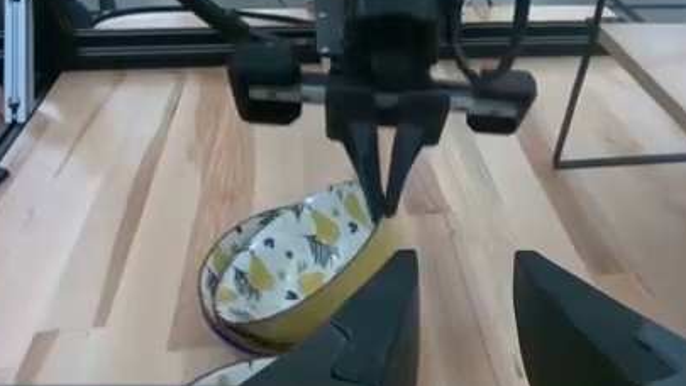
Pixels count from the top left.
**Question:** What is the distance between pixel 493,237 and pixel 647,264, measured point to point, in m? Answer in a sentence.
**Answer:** distance from pixel 493,237 to pixel 647,264 is roughly 0.127 meters

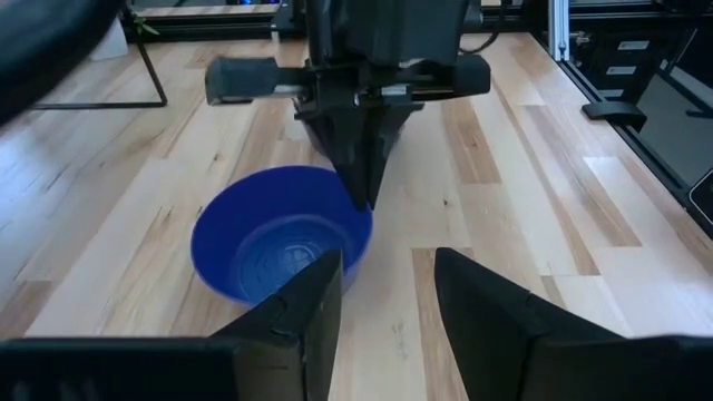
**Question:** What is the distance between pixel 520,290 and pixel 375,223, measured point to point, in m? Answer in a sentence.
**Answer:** distance from pixel 520,290 to pixel 375,223 is roughly 0.224 meters

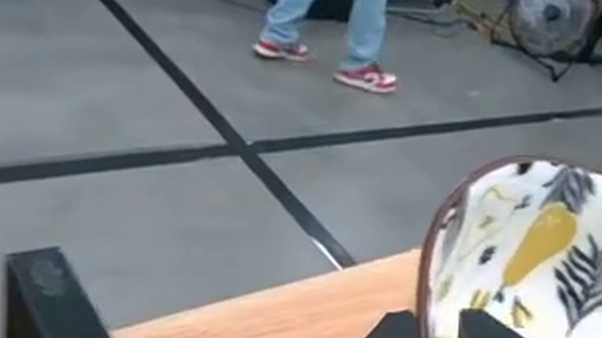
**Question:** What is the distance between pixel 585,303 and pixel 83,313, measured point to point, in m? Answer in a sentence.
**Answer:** distance from pixel 585,303 to pixel 83,313 is roughly 0.124 meters

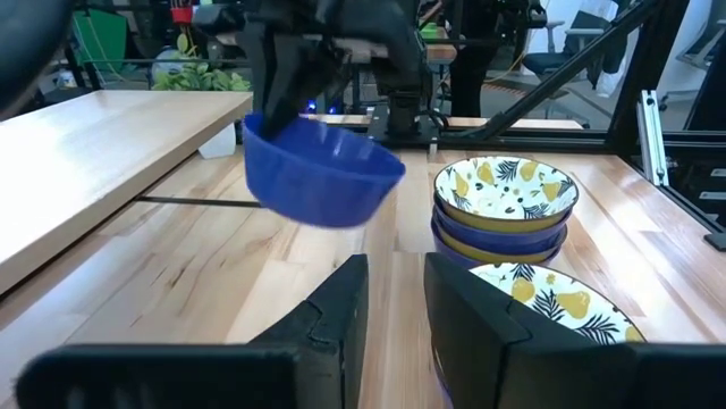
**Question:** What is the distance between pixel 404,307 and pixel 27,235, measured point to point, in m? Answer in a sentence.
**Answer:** distance from pixel 404,307 to pixel 27,235 is roughly 0.261 meters

